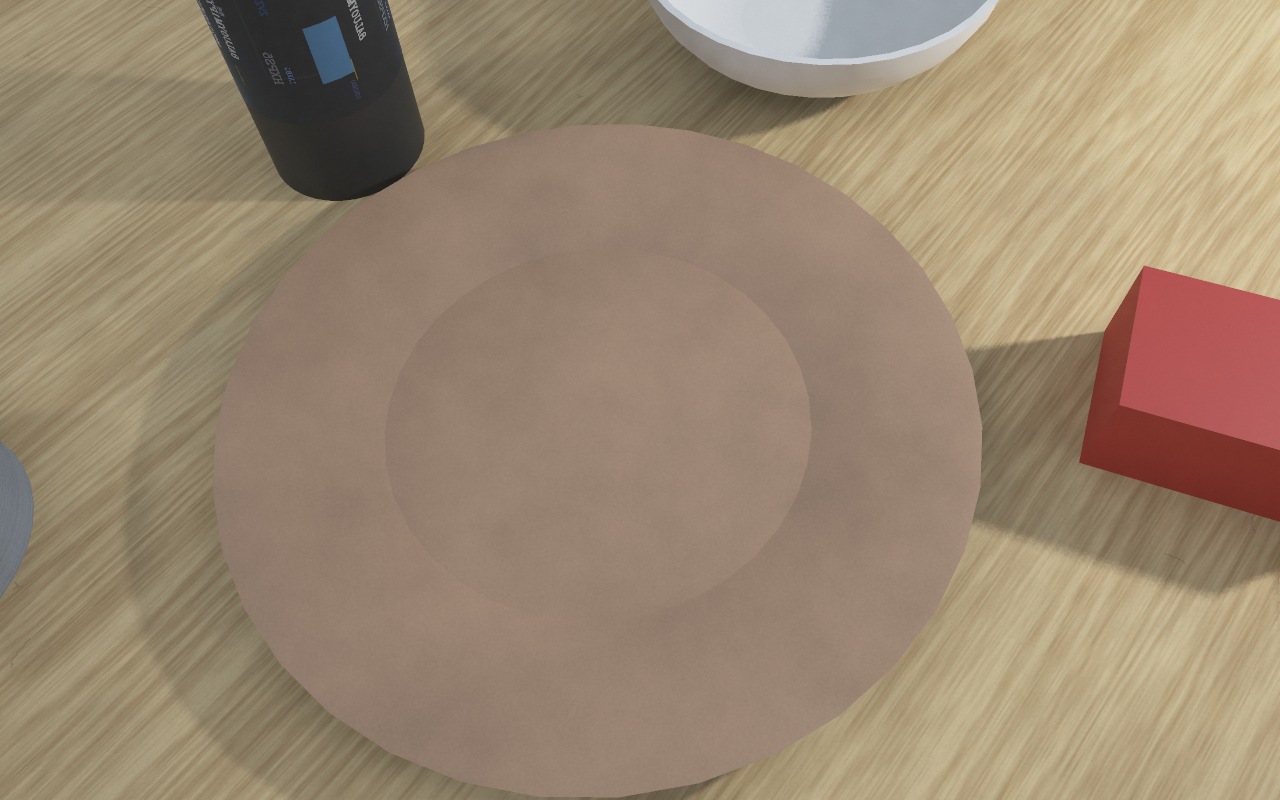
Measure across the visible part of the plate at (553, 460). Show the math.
Real size ≈ 23.8 cm
Opposite edges: (214, 460), (980, 460)
Size in the image = 980 − 214 = 766 px
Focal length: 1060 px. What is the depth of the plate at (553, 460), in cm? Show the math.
Distance from the camera = focal length × real size / size in the image = 1060 × 23.8 / 766 = 32.9 cm
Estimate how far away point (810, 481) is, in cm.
33.4
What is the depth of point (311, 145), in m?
0.382
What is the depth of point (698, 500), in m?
0.333
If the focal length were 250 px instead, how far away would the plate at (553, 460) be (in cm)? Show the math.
Distance from the camera = focal length × real size / size in the image = 250 × 23.8 / 766 = 7.8 cm
